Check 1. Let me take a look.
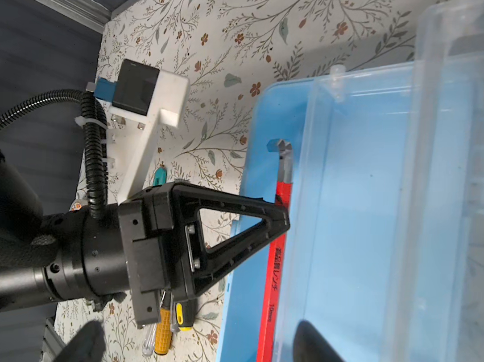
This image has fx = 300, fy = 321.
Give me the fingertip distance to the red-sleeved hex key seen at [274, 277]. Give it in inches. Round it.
about 5in
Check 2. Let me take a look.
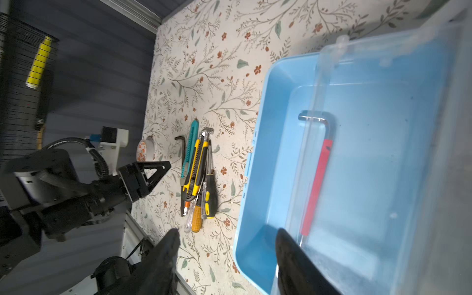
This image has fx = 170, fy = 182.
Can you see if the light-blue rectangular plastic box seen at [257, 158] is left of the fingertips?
no
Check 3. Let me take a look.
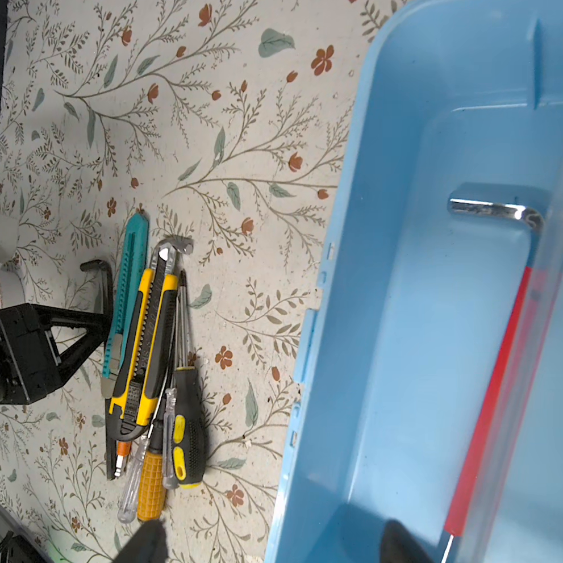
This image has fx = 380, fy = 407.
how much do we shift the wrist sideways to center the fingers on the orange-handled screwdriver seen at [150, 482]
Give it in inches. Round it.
left 4in
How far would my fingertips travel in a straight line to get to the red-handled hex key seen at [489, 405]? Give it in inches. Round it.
about 6in
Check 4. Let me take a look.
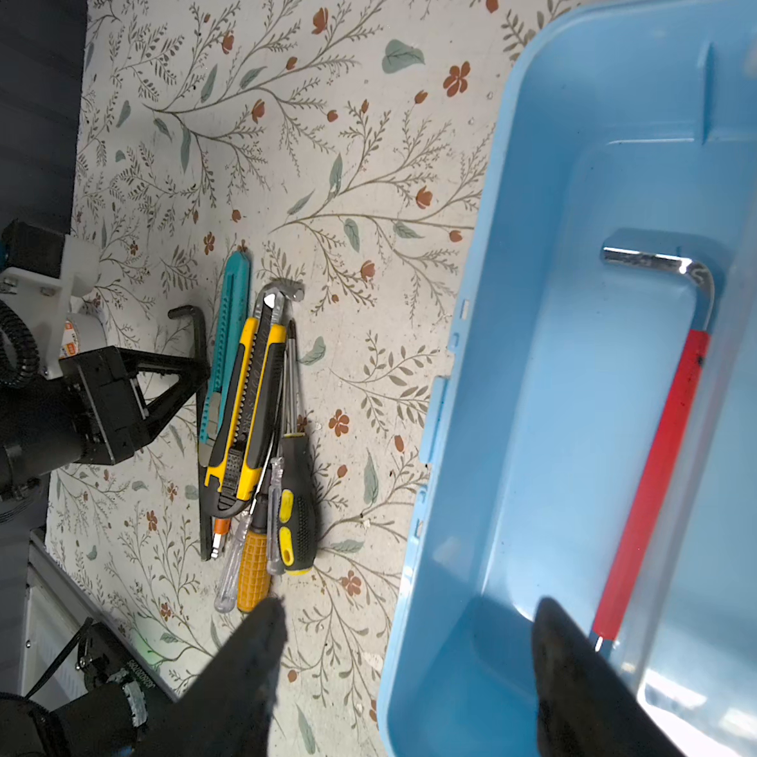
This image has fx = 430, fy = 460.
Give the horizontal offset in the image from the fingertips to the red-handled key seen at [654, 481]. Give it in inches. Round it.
right 4in
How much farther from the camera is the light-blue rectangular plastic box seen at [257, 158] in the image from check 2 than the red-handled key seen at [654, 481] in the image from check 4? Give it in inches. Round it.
2in
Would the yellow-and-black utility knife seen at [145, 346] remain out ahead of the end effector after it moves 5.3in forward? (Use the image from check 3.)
yes
